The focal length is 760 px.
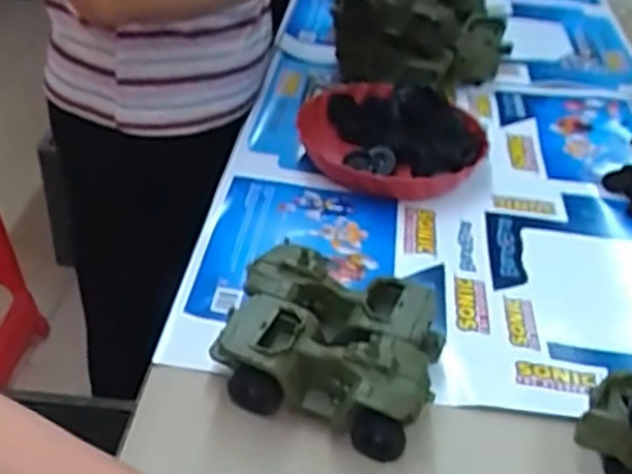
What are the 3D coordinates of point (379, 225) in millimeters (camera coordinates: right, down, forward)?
(74, -14, 893)

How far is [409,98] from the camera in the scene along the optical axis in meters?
1.03

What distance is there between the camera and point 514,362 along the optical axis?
0.72 meters

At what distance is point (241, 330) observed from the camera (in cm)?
63.4

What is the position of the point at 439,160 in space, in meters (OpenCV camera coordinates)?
(0.153, -0.095, 0.948)

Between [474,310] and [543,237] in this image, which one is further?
[543,237]

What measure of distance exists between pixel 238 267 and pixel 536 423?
34.3cm

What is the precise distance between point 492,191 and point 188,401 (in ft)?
1.60

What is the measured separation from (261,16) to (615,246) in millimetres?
526

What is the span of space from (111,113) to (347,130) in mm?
306

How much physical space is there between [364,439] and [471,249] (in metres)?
0.32

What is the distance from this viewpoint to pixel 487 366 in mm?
716

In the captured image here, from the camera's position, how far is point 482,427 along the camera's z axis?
0.66 metres

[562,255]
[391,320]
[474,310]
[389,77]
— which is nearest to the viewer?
[391,320]

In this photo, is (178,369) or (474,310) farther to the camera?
(474,310)

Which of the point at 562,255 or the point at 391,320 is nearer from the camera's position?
the point at 391,320

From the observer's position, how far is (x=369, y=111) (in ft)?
3.41

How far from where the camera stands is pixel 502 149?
106.2cm

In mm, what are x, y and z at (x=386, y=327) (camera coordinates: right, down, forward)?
(61, 78, 659)

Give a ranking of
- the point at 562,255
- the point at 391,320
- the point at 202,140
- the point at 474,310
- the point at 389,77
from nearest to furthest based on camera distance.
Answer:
the point at 391,320 < the point at 474,310 < the point at 562,255 < the point at 202,140 < the point at 389,77

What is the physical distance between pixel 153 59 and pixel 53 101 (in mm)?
146

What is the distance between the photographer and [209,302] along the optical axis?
30.14 inches

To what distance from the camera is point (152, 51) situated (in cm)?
90.9
